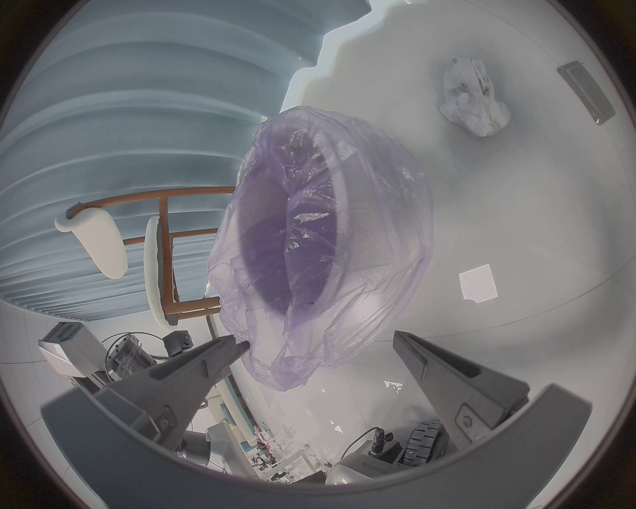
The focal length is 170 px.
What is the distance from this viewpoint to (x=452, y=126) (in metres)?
0.189

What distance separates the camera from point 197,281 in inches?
75.33

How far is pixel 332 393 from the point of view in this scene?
0.540 m

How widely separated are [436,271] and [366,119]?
1.098 ft

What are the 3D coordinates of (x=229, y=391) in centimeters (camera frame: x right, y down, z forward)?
(-171.7, 271.3, 262.6)

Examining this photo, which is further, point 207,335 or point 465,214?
point 207,335

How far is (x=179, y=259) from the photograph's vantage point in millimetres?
1198

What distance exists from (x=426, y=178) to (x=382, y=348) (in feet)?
1.226

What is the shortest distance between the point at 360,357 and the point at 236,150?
80.1 centimetres

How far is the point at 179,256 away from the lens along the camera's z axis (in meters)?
1.154

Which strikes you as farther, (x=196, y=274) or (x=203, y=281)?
(x=203, y=281)

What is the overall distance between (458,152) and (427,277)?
0.221 metres

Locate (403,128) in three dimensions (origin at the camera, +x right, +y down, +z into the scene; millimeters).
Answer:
(164, -237, 252)

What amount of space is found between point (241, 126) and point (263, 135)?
552mm

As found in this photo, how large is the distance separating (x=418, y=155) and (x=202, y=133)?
2.101 ft

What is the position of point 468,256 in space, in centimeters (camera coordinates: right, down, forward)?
(24.5, 0.2, 22.0)

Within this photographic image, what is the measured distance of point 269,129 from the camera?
0.455ft

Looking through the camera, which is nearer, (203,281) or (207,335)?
(203,281)

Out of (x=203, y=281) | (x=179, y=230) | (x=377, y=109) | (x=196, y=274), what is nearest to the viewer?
(x=377, y=109)

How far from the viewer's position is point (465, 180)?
0.204m

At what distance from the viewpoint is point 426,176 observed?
0.825ft

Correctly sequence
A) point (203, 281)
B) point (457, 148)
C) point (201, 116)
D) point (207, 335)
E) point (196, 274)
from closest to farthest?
point (457, 148) → point (201, 116) → point (196, 274) → point (203, 281) → point (207, 335)

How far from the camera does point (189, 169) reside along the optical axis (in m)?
0.549
